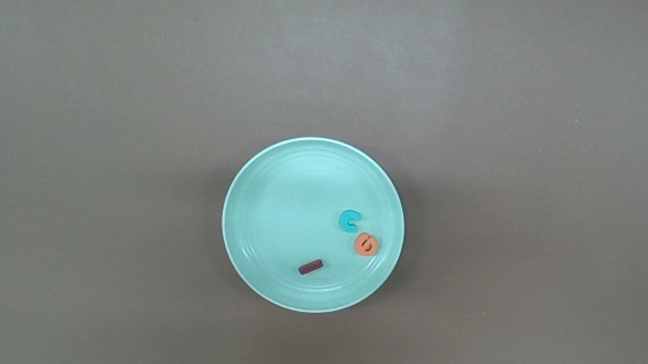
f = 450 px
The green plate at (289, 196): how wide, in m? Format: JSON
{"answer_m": 0.196}

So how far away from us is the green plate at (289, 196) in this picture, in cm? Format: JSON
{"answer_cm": 50.0}

